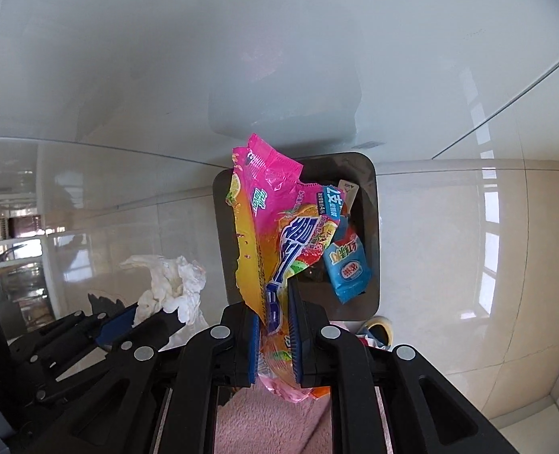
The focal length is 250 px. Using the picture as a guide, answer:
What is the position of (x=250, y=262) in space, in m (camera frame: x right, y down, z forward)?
(-0.013, 0.016, 0.108)

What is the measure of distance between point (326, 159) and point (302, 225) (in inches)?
6.43

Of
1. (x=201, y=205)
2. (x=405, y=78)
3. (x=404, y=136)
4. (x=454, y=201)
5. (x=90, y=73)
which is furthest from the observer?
(x=201, y=205)

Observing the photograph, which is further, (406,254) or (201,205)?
(201,205)

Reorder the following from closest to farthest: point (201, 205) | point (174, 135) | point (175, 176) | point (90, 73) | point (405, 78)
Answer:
1. point (90, 73)
2. point (405, 78)
3. point (174, 135)
4. point (175, 176)
5. point (201, 205)

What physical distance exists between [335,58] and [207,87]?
2.88 inches

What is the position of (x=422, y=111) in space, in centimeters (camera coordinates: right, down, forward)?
(12.5, -10.0, 17.1)

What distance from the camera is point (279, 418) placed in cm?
30.7

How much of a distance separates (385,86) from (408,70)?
25 millimetres

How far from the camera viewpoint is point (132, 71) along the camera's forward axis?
0.09 meters

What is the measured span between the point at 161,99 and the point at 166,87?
15 mm

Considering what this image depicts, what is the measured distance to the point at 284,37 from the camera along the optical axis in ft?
0.27

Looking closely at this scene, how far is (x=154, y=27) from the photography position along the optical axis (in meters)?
0.06

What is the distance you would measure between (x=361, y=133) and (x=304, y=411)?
1.405ft

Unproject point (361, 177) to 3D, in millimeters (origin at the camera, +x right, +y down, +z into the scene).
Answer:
(91, -54, 259)

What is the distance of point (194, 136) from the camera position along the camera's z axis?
0.681ft

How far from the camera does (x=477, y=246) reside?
473 mm

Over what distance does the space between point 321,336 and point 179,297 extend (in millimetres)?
100

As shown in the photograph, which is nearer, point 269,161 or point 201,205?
point 269,161

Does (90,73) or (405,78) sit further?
(405,78)

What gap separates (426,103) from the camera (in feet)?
0.50

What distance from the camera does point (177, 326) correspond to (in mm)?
127

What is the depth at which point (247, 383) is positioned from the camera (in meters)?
0.07
